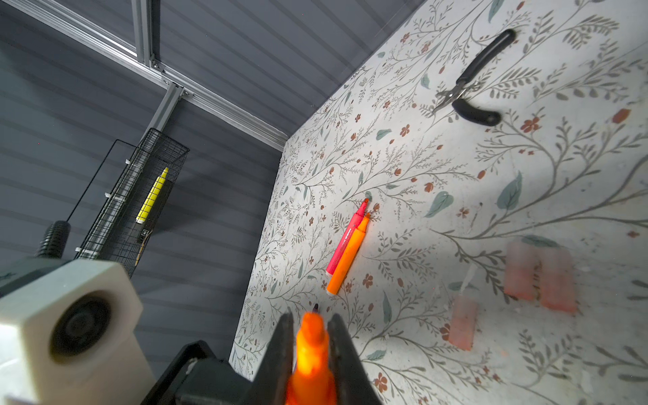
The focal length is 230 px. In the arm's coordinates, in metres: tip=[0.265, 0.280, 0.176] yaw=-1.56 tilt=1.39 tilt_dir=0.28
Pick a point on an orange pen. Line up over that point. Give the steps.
Orange pen: pixel (356, 239)
Where the gripper would land: (498, 368)
Offset right in the picture ≈ -0.097 m
Offset up in the picture ≈ 0.152 m
Picture right, in the arm's axes = (cos(yaw), sin(yaw)) = (cos(-1.56), sin(-1.56)) = (0.011, -1.000)
Picture up, in the arm's axes = (-sin(yaw), cos(yaw)) = (1.000, 0.011)
Move = offset right × picture right + offset up × picture up = -0.097 × (0.011, -1.000) + 0.152 × (1.000, 0.011) = (0.151, 0.099) m
Target = tip + move = (0.265, 0.280) + (0.151, 0.099) = (0.416, 0.379) m
Distance to move = √(0.151² + 0.099²) = 0.181 m
Lined up to begin with (within 0.02 m)? 0.181 ≥ 0.02, so no
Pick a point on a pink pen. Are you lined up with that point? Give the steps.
Pink pen: pixel (358, 215)
Where the gripper would land: (498, 368)
Offset right in the picture ≈ -0.083 m
Offset up in the picture ≈ 0.181 m
Picture right, in the arm's axes = (cos(yaw), sin(yaw)) = (cos(-1.56), sin(-1.56)) = (0.011, -1.000)
Picture up, in the arm's axes = (-sin(yaw), cos(yaw)) = (1.000, 0.011)
Move = offset right × picture right + offset up × picture up = -0.083 × (0.011, -1.000) + 0.181 × (1.000, 0.011) = (0.180, 0.085) m
Target = tip + move = (0.265, 0.280) + (0.180, 0.085) = (0.445, 0.365) m
Distance to move = √(0.180² + 0.085²) = 0.199 m
Lined up (within 0.02 m)? 0.199 ≥ 0.02, so no
